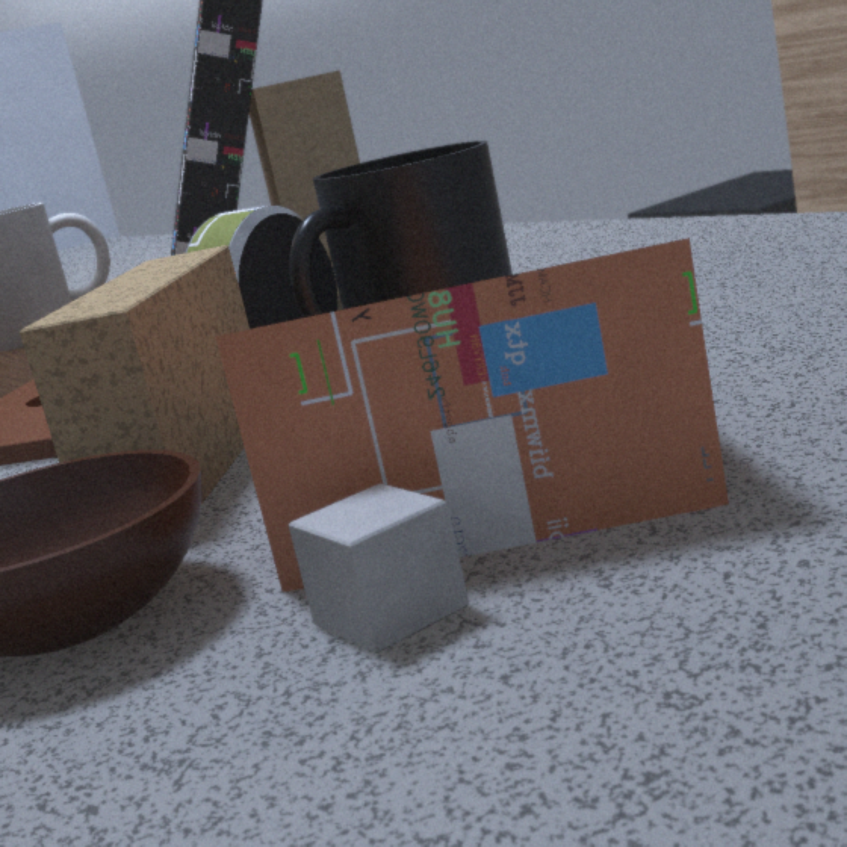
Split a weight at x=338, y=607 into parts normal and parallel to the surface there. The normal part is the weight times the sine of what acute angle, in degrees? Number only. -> 0
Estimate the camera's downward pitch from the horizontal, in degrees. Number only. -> 16
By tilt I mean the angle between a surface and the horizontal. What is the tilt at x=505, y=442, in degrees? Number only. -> 90
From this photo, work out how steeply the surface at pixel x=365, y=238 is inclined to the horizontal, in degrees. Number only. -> 90
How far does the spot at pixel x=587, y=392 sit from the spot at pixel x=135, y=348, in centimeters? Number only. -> 15.7
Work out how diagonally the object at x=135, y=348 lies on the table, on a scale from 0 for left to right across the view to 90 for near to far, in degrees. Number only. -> 84
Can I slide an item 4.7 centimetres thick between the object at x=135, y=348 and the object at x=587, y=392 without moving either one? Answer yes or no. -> No.
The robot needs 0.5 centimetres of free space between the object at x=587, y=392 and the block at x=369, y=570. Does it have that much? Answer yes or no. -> Yes.
